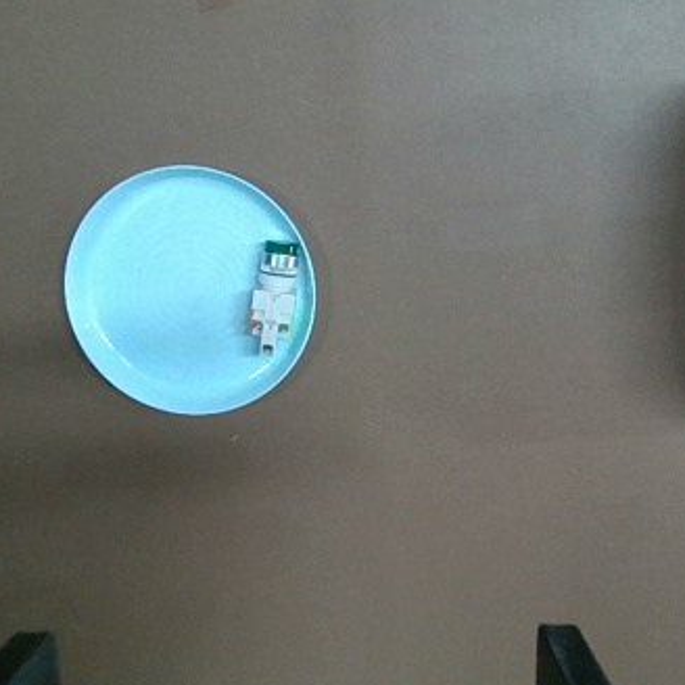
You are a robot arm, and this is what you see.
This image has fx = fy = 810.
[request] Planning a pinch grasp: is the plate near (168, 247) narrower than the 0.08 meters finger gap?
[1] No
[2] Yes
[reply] [1] No
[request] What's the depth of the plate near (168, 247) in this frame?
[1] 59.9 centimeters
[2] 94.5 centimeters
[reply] [1] 59.9 centimeters
